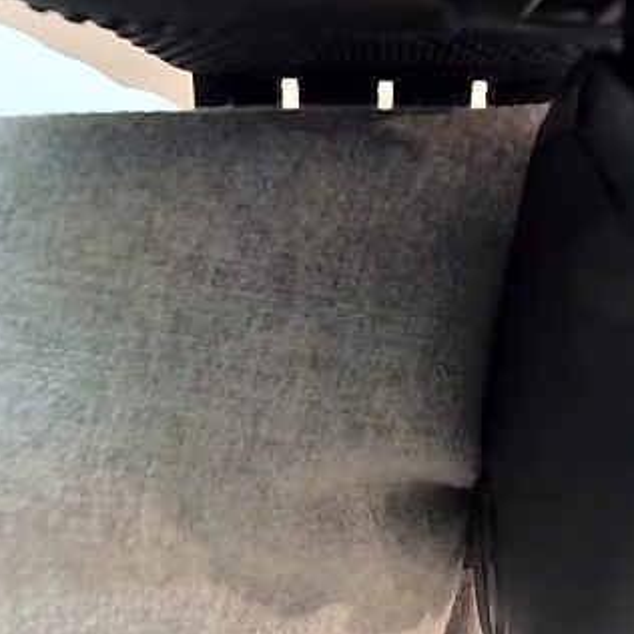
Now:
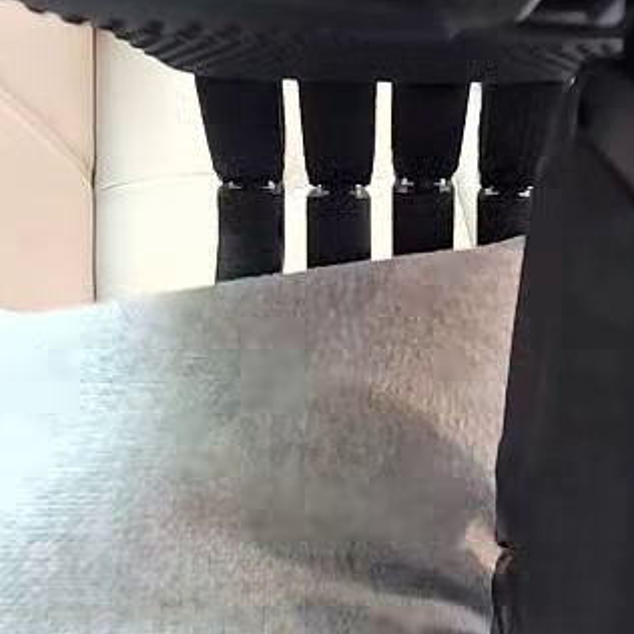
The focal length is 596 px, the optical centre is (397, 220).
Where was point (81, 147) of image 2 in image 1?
hidden
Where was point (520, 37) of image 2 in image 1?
on the gripper
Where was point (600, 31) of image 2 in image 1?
on the gripper
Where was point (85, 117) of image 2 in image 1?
hidden
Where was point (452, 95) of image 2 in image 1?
on the gripper
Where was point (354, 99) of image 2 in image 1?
on the gripper
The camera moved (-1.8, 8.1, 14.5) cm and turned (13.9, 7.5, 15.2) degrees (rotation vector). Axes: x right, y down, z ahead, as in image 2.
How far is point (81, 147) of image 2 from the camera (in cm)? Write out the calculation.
In image 1: hidden, so can't triangulate
Depth ≈ 53.8 cm
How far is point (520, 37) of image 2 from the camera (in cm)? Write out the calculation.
In image 1: it moves with the camera, so can't triangulate
Depth ≈ 6.2 cm
